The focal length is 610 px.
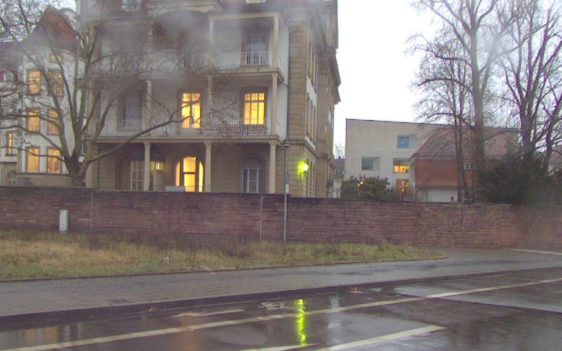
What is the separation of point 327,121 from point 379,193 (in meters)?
24.6

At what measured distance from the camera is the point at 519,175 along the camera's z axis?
1357 inches

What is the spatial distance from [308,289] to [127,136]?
104 ft

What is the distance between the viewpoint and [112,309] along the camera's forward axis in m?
9.43

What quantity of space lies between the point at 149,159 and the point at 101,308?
33.5 metres

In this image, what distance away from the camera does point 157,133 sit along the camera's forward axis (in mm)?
42058

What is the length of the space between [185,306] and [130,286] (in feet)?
4.77

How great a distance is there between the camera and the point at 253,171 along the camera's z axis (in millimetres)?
44293

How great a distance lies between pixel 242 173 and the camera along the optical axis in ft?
145

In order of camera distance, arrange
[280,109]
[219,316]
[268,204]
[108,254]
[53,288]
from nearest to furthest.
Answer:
1. [219,316]
2. [53,288]
3. [108,254]
4. [268,204]
5. [280,109]

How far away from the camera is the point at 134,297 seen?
33.5ft

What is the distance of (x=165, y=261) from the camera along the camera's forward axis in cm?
1519

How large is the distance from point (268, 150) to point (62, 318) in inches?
1388

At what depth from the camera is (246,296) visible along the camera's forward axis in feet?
38.2

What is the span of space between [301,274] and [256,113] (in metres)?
35.1

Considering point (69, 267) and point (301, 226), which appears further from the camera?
point (301, 226)

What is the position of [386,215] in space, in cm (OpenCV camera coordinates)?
(524, 196, 3157)

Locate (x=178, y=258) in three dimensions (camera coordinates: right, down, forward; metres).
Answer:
(-2.72, 2.09, 15.82)

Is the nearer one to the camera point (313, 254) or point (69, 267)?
point (69, 267)

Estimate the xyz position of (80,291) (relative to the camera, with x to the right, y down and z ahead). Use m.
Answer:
(-3.55, 1.97, 10.35)

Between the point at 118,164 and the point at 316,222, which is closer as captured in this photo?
the point at 316,222

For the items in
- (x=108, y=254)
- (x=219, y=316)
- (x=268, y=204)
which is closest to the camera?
(x=219, y=316)

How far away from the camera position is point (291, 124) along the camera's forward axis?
43.6 m
